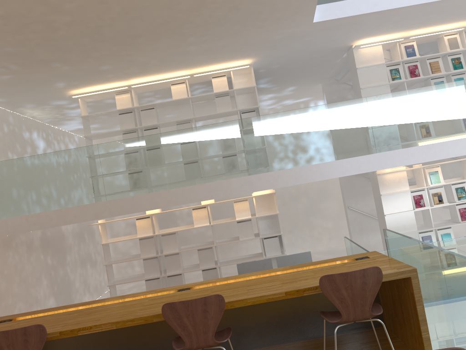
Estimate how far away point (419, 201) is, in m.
6.387
